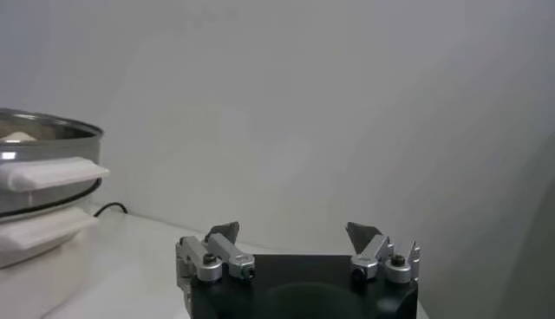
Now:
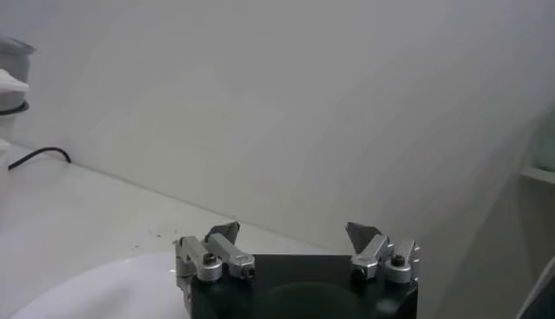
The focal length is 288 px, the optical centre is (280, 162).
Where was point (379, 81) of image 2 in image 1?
[401, 107]
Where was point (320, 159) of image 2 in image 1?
[354, 186]
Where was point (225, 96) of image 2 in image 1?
[258, 138]
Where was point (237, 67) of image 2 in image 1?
[265, 111]
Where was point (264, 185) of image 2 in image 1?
[303, 216]
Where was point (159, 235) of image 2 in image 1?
hidden
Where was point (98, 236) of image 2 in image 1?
[165, 284]
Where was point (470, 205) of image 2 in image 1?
[512, 215]
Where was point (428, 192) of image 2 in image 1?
[466, 206]
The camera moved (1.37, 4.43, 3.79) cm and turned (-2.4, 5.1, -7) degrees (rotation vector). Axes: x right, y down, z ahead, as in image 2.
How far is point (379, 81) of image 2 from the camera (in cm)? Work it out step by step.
In image 1: (401, 107)
Lens distortion: small
Corrected for the turn = (401, 107) rotated by (2.4, -5.1, 7) degrees = (379, 110)
Disparity in y = 110 - 81 = 29 px
Pixels from centre = 110 - 162 = -52 px
Depth = (focal length × move down - pixels from centre × move ahead) / disparity = (288 × 4.43 - (-52) × 3.79) / 29 = (1275.84 - (-197.08)) / 29 = 1472.92 / 29 = 50.8 cm
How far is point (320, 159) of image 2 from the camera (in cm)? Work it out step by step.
In image 1: (354, 186)
Lens distortion: small
Corrected for the turn = (354, 186) rotated by (2.4, -5.1, 7) degrees = (324, 181)
Disparity in y = 181 - 159 = 22 px
Pixels from centre = 181 - 162 = 19 px
Depth = (focal length × move down - pixels from centre × move ahead) / disparity = (288 × 4.43 - 19 × 3.79) / 22 = (1275.84 - 72.01) / 22 = 1203.83 / 22 = 54.7 cm
